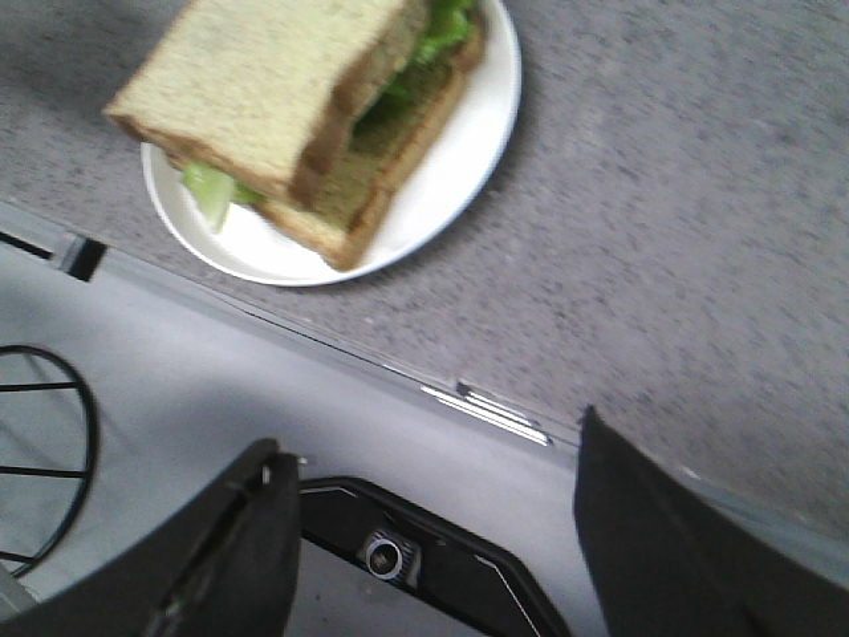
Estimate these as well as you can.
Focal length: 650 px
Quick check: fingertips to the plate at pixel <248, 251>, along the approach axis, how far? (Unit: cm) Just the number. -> 20.2
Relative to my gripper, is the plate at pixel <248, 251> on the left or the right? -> left
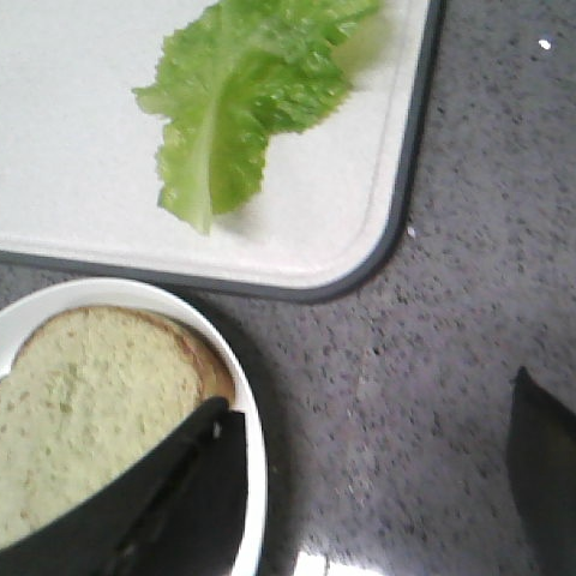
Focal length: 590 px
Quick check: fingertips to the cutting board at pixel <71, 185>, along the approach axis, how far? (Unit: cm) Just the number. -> 21.5
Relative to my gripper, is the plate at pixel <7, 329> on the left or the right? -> left
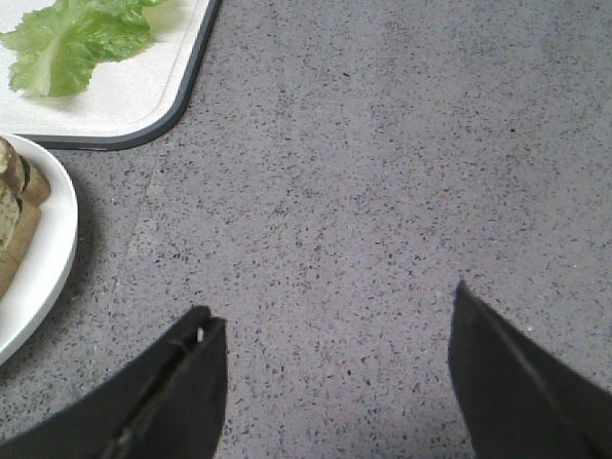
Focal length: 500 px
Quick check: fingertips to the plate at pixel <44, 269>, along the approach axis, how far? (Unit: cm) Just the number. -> 14.5
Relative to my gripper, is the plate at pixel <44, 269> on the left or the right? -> left
